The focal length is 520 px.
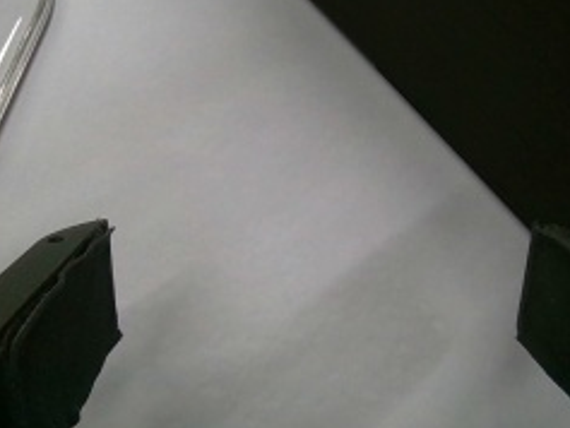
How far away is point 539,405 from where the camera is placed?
0.384ft

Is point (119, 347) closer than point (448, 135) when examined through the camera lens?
Yes

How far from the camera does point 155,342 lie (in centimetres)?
11.7

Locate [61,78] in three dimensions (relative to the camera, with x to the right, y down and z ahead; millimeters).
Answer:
(-62, -38, 143)

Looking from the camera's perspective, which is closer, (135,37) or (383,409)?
(383,409)

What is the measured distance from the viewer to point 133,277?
0.401 feet

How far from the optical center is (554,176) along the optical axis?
0.342 feet

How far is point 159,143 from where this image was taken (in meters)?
0.137

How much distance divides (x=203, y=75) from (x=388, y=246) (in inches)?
2.74

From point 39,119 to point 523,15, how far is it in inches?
4.65

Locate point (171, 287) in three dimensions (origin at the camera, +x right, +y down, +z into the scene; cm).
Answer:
(-2.7, 1.7, 12.2)

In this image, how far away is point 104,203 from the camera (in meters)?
0.129

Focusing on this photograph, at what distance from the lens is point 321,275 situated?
0.126 meters

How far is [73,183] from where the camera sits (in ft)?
0.429

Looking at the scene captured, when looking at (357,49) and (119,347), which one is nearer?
(119,347)

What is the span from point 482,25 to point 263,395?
92 millimetres

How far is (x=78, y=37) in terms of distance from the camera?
149mm

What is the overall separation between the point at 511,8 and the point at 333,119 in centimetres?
5.3

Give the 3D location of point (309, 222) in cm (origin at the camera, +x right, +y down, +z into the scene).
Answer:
(0.6, 0.2, 13.1)

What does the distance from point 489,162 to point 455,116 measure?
0.047 ft
